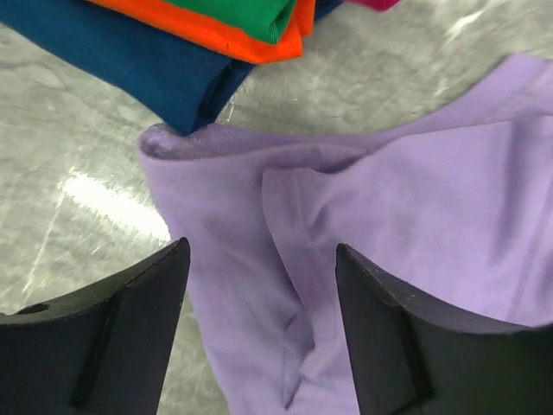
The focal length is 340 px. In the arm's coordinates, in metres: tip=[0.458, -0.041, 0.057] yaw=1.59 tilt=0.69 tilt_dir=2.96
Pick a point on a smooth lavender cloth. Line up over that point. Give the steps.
Smooth lavender cloth: at (442, 198)
Spot straight below the gripper: (254, 230)
Gap right in the picture ≈ 0.112 m
Gap up in the picture ≈ 0.015 m
Picture right, in the arm's axes = (cos(yaw), sin(yaw)) = (cos(1.59), sin(1.59)) = (-0.019, 1.000)
Picture up, in the arm's axes = (-sin(yaw), cos(yaw)) = (-1.000, -0.019)
Move = gap right · picture right + gap up · picture up = 0.112 · (-0.019, 1.000) + 0.015 · (-1.000, -0.019) = (-0.017, 0.112) m
Goal = tip + move = (0.458, -0.041) + (-0.017, 0.112) = (0.441, 0.071) m
Distance to move = √((-0.017)² + 0.112²) = 0.113 m
Already lined up (within 0.02 m)? 0.113 ≥ 0.02, so no
